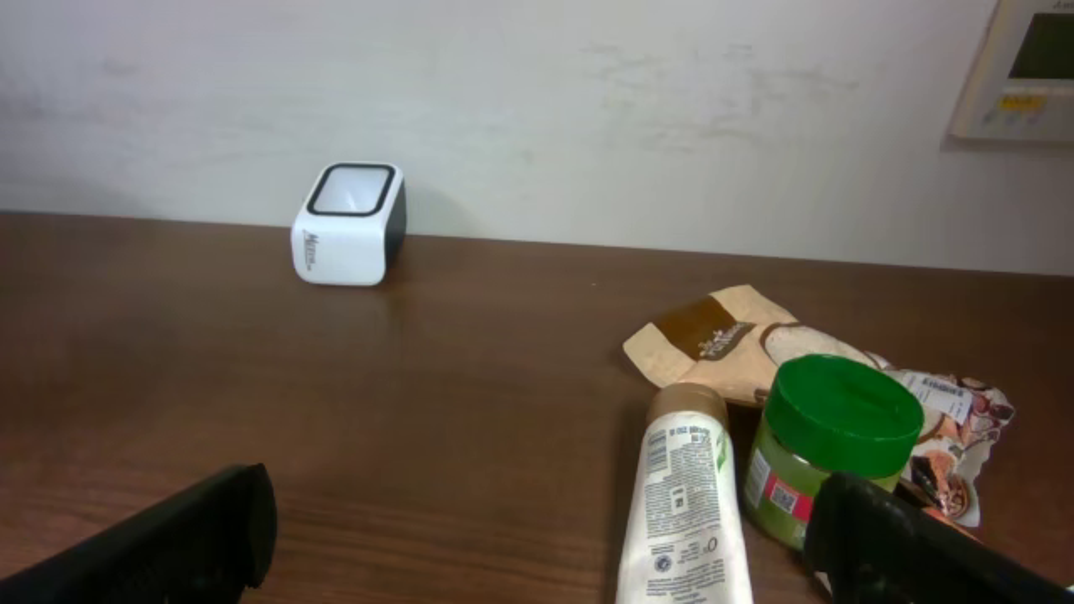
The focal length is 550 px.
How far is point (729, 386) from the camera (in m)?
0.37
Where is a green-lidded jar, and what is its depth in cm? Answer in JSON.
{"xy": [844, 418], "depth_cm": 25.2}
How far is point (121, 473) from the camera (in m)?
0.32
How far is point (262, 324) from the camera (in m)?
0.47
